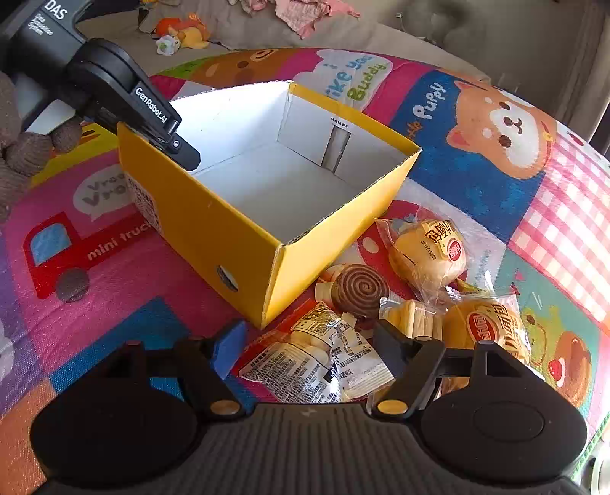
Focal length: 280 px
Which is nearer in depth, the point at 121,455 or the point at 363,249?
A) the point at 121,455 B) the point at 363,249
A)
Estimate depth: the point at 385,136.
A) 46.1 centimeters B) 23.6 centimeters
B)
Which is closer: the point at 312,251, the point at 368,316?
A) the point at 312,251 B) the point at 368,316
A)
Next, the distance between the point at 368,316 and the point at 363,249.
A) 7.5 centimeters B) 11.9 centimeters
A)
